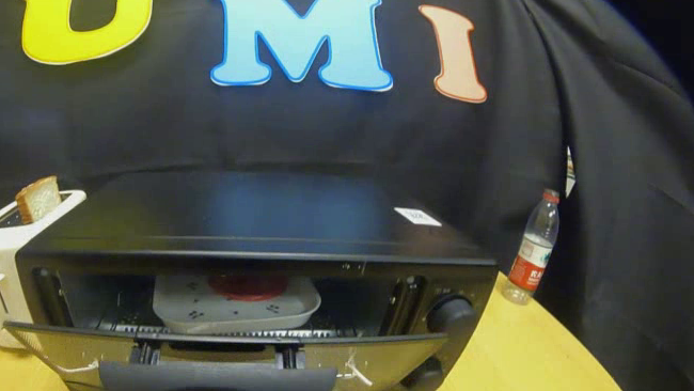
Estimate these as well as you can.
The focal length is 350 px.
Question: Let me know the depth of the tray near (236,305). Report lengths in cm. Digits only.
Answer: 27.0

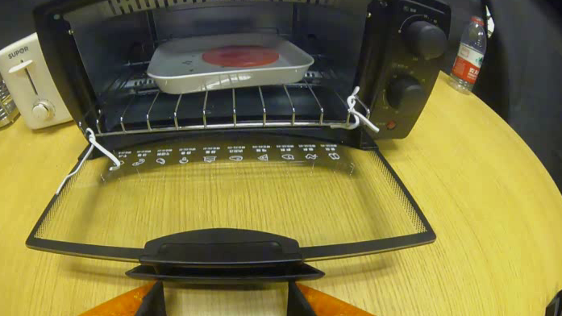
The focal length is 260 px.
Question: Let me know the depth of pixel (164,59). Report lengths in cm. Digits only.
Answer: 22.0

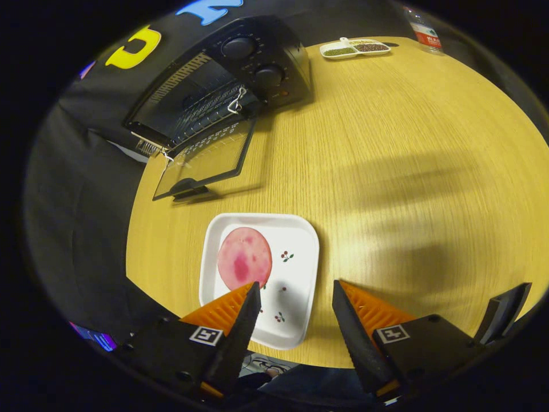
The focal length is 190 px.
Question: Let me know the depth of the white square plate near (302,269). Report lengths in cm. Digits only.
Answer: 17.1

